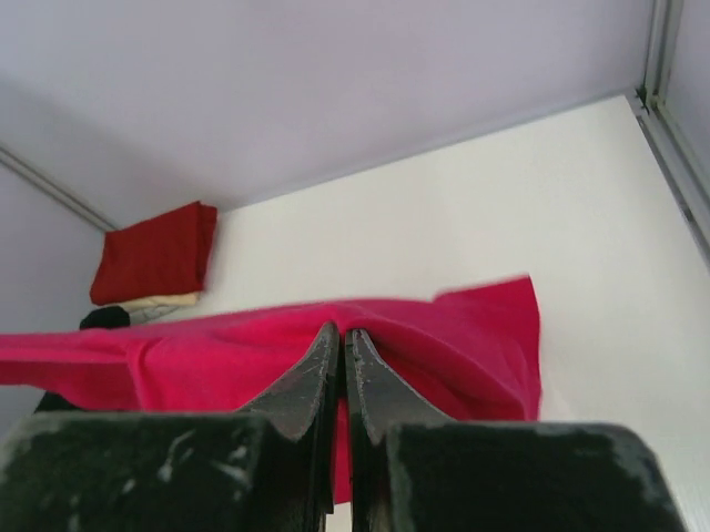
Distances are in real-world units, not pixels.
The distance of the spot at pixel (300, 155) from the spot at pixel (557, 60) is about 0.494 m.
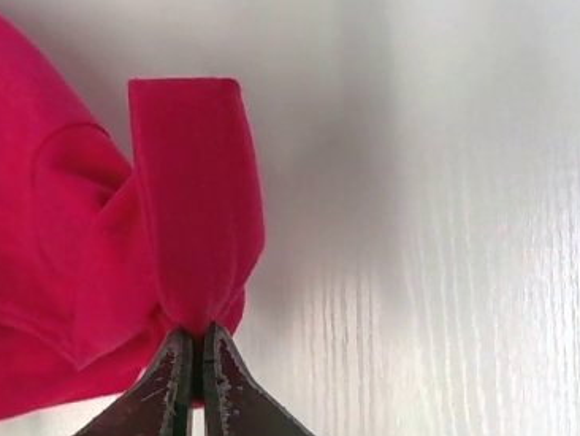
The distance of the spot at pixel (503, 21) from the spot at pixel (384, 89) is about 0.047 m.
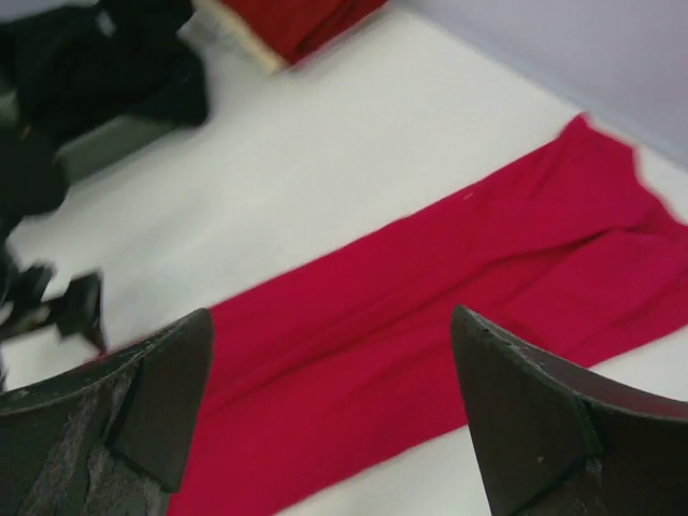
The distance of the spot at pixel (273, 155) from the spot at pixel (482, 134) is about 0.261 m.
